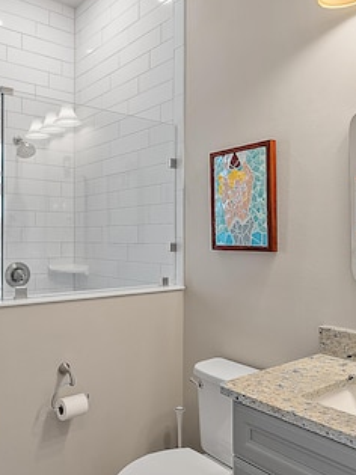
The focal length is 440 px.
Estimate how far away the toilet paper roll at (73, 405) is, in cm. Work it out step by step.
Edges: (54, 411), (89, 402)
Physical size ≈ 14.6 cm
Size in the image = √((89 − 54)² + (411 − 402)²) = 36 px
Depth = focal length × physical size ÷ size in the image = 440 × 14.6 ÷ 36 = 178.4 cm
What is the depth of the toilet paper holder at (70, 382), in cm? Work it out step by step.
Edges: (60, 362), (60, 409)
Physical size ≈ 19.6 cm
Size in the image = 409 − 362 = 47 px
Depth = focal length × physical size ÷ size in the image = 440 × 19.6 ÷ 47 = 183.5 cm
